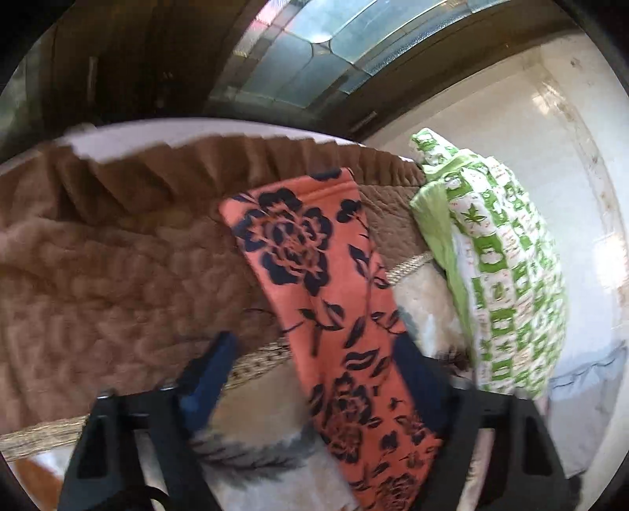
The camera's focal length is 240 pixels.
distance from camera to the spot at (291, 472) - 118 millimeters.
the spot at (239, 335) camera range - 124 millimeters.
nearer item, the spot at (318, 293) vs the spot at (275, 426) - The spot at (275, 426).
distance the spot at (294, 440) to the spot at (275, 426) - 19 millimeters.
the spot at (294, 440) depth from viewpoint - 127 millimeters.
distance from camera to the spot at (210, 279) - 121 millimeters.
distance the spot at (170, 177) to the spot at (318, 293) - 118 millimeters.
